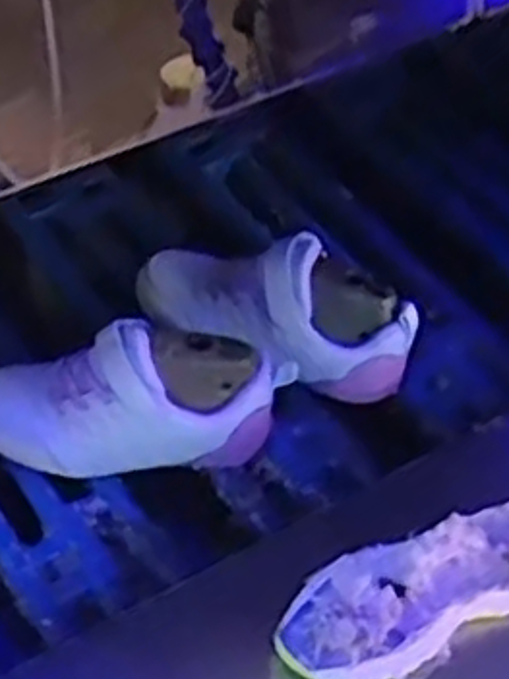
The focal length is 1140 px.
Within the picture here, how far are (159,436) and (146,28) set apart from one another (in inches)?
19.51

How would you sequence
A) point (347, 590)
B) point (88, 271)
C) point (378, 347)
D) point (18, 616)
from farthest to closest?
point (88, 271) > point (378, 347) > point (18, 616) > point (347, 590)

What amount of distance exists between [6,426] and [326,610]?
0.244m

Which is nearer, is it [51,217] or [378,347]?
[378,347]

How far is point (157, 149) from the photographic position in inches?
37.22

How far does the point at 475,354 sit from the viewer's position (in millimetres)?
786

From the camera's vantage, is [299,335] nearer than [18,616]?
No

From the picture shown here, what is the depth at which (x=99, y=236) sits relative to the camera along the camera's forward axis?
2.786 feet

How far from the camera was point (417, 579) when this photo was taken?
58.9 centimetres

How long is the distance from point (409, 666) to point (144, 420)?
0.212 m

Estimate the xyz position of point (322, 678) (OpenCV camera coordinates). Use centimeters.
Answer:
(3.4, 16.9, 55.6)

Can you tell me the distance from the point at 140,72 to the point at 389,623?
25.70 inches

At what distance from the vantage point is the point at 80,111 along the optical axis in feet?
3.598

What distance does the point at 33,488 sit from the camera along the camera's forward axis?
0.697m

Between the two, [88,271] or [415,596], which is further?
[88,271]

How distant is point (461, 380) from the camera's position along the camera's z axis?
781mm

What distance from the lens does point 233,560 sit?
2.190ft

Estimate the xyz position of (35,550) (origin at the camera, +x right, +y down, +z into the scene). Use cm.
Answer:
(-12.9, 12.4, 65.9)

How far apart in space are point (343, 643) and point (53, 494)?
22.7cm

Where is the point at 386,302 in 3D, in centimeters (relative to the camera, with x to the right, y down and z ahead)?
(8.2, -2.2, 73.0)

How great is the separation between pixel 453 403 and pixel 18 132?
0.546 m

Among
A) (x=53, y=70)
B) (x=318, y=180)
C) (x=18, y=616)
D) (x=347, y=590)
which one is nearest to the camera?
(x=347, y=590)

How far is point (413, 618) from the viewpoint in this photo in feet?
1.901
